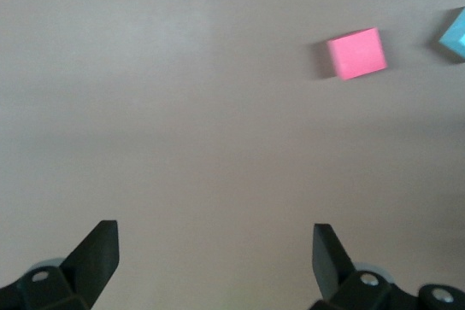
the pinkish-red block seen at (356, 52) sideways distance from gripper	7.1 inches to the right.
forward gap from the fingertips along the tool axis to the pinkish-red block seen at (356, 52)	12.4 inches.
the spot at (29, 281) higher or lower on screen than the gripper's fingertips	Lower.
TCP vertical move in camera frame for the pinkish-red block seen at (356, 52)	Up.
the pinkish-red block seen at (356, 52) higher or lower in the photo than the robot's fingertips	Higher.
